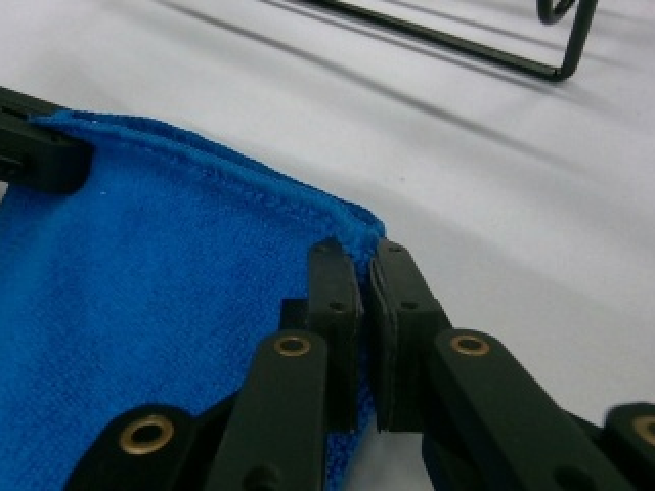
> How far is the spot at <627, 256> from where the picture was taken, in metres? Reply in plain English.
Looking through the camera, the spot at <627, 256> is about 0.112 m away.
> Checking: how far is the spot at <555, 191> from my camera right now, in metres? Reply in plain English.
The camera is separated from the spot at <555, 191> by 0.125 m.
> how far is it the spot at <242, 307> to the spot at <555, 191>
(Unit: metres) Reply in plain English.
Measured in 3D, the distance from the spot at <242, 307> to the spot at <555, 191> is 0.091 m.
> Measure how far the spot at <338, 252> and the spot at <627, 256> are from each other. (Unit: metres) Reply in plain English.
The vector from the spot at <338, 252> to the spot at <627, 256> has a length of 0.074 m.
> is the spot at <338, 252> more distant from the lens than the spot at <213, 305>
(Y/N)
N.
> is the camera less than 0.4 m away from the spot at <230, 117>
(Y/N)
Y.
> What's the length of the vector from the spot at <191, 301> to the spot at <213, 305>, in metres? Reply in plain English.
The estimated distance from the spot at <213, 305> to the spot at <191, 301> is 0.008 m.
